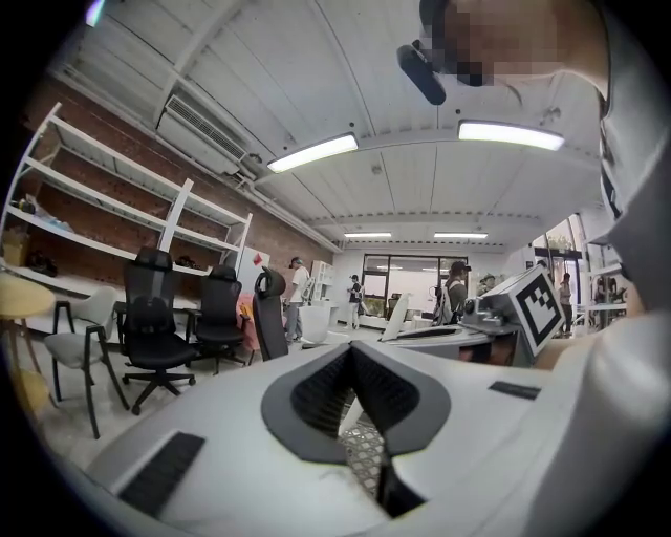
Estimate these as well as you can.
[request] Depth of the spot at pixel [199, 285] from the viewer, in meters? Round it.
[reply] Approx. 1.7 metres
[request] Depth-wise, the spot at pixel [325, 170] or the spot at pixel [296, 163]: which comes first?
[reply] The spot at pixel [296, 163]
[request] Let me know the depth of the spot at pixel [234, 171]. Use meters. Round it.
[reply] Approx. 1.8 metres
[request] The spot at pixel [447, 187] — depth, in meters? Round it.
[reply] Approx. 2.0 metres
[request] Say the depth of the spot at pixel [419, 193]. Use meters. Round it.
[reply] Approx. 2.3 metres
